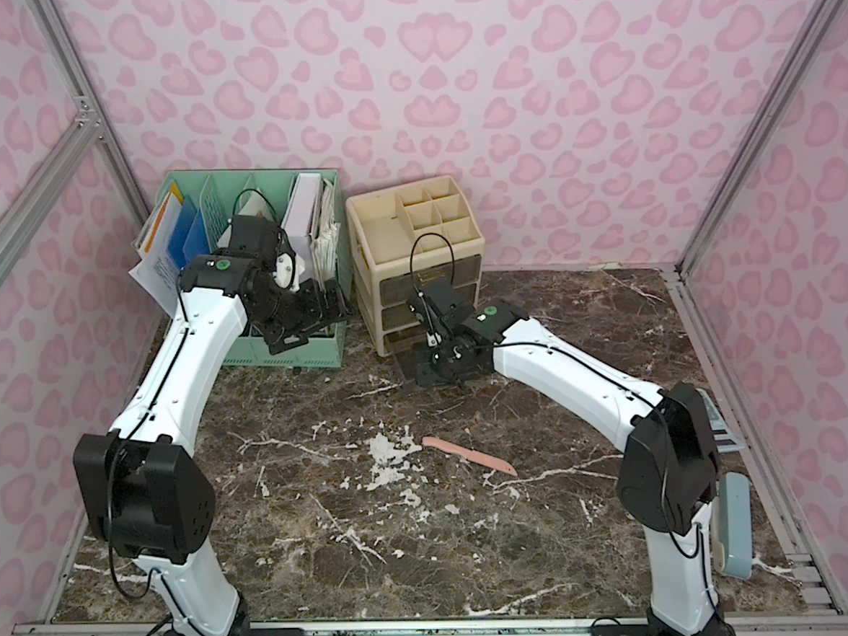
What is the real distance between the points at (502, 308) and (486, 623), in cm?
46.8
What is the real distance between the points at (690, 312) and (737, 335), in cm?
10.6
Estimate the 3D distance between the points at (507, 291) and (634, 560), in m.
0.58
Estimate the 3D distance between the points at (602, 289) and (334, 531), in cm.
76.5
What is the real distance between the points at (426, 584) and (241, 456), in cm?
38.2
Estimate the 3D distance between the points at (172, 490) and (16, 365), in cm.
51.2
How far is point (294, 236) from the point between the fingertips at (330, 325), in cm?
20.0
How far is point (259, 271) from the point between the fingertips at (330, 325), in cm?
24.4
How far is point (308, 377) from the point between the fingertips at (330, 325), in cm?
24.6
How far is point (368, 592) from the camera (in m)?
0.81
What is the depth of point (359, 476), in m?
0.93
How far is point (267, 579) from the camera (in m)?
0.82
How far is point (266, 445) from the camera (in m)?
0.96
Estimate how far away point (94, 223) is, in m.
0.99
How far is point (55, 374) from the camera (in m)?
0.89
